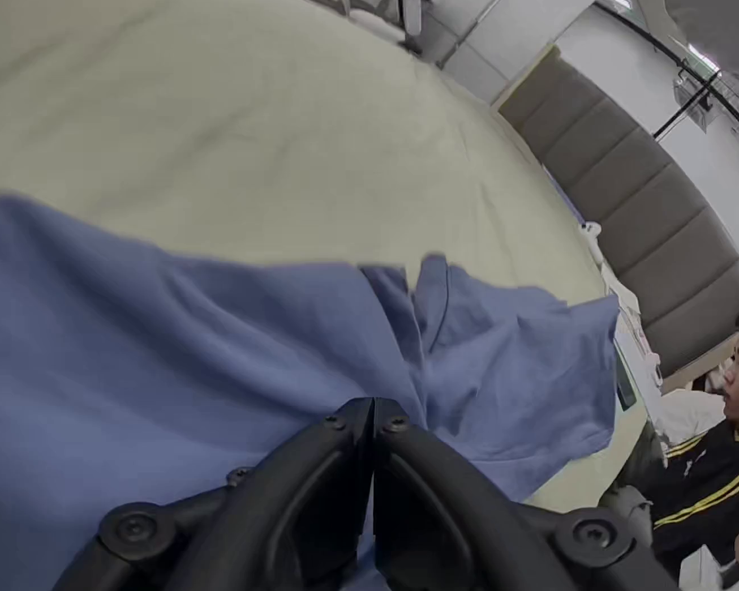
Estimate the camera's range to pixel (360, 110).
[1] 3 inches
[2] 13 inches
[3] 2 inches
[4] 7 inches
[2]

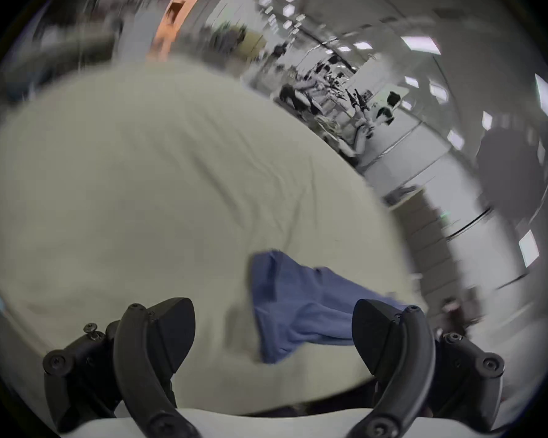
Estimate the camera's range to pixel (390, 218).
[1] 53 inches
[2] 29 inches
[1]

